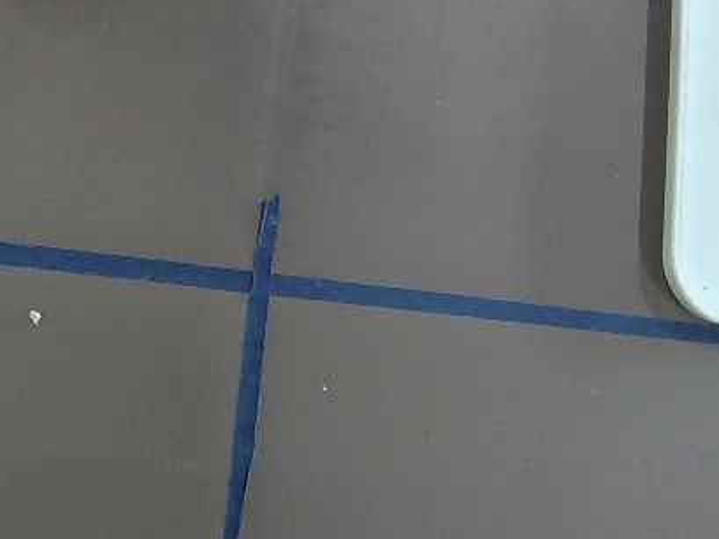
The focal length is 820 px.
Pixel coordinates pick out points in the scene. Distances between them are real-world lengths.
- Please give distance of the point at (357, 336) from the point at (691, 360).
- roughly 17.8 cm
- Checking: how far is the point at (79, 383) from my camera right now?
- roughly 33.4 cm
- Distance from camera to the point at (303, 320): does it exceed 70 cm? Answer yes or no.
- no
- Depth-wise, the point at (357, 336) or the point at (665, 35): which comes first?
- the point at (357, 336)
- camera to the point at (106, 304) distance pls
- roughly 33.9 cm
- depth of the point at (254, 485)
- roughly 35.4 cm
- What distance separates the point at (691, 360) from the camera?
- roughly 42.7 cm
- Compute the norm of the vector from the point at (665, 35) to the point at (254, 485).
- roughly 30.9 cm
